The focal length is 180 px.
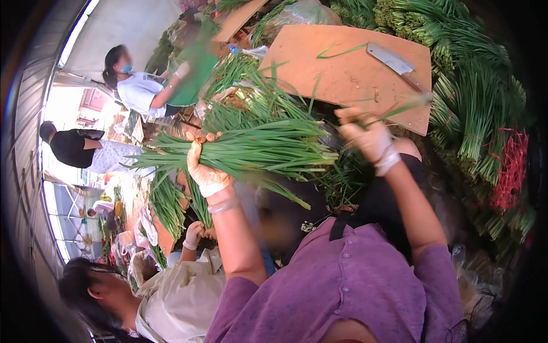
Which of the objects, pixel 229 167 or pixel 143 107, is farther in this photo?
pixel 143 107

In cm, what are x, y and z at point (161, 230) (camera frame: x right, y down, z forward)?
(-68.5, 39.0, 85.4)

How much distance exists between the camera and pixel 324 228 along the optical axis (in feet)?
1.348

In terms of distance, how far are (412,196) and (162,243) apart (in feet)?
3.890

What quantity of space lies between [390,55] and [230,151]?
0.615 m

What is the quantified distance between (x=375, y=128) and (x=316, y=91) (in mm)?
324

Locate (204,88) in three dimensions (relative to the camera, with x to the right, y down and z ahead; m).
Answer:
(-0.441, -0.493, 0.977)

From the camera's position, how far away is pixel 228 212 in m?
0.326

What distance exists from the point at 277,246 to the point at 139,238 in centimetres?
113.3

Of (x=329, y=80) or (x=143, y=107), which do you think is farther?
(x=143, y=107)

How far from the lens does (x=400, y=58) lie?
15.68 inches

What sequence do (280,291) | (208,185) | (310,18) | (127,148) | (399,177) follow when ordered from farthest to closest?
(127,148)
(310,18)
(208,185)
(399,177)
(280,291)

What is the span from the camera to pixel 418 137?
0.650 meters

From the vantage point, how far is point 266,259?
660 millimetres

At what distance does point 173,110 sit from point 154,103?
0.728 feet

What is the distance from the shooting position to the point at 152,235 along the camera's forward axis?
2.913ft

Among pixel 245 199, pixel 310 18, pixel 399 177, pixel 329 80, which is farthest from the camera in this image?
pixel 310 18

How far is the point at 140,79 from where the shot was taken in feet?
2.688

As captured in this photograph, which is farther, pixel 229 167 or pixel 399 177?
pixel 229 167

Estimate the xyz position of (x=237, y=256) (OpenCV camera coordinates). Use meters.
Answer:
(-0.074, 0.182, 0.316)

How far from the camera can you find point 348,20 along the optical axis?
0.859 meters

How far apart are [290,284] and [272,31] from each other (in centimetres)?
126.0

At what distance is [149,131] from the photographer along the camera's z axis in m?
1.810
